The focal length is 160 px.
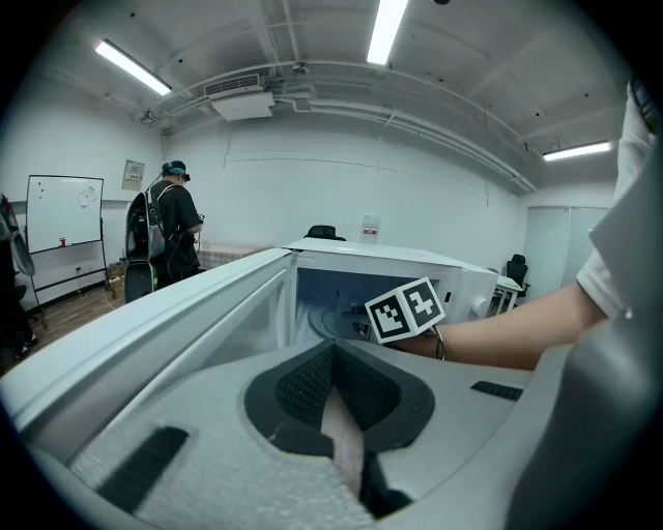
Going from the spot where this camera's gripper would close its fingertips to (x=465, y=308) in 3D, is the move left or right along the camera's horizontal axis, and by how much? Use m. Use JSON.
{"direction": "right", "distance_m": 0.268}

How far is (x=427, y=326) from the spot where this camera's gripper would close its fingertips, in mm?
128

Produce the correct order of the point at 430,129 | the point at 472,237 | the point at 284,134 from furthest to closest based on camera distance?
the point at 472,237
the point at 284,134
the point at 430,129

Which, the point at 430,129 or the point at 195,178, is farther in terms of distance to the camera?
the point at 195,178

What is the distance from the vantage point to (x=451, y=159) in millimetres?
2097

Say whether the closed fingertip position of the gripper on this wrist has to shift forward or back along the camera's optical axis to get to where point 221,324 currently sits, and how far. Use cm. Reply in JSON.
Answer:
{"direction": "back", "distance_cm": 2.3}

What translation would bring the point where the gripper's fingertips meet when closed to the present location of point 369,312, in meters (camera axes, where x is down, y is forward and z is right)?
(0.020, 0.112, 0.047)

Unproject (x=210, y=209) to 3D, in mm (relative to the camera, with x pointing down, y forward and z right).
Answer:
(-910, 2216, -2076)

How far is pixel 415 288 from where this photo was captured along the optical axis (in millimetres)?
191

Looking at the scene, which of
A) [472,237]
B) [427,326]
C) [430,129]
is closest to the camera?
[427,326]

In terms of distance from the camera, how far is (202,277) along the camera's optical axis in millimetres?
93

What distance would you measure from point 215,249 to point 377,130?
112.64 inches

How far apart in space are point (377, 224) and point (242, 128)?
9.149 feet

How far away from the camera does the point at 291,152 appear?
2093 millimetres

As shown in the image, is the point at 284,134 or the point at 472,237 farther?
the point at 472,237

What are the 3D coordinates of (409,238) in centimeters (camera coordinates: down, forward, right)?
(-38.6, 235.3, 125.0)

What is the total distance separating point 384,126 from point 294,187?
1.803 meters

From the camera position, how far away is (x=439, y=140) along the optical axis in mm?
1730

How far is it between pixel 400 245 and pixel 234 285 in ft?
8.439

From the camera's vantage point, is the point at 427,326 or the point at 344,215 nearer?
the point at 427,326

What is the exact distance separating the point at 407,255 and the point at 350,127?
2711mm

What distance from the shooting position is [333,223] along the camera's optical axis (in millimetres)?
2306

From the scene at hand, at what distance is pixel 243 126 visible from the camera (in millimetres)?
1955

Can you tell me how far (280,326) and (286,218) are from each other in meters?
2.265

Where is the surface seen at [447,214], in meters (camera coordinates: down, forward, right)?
(-0.824, 2.279, 1.977)

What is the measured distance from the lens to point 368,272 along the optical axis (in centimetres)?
26.7

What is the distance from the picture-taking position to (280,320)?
24.4 cm
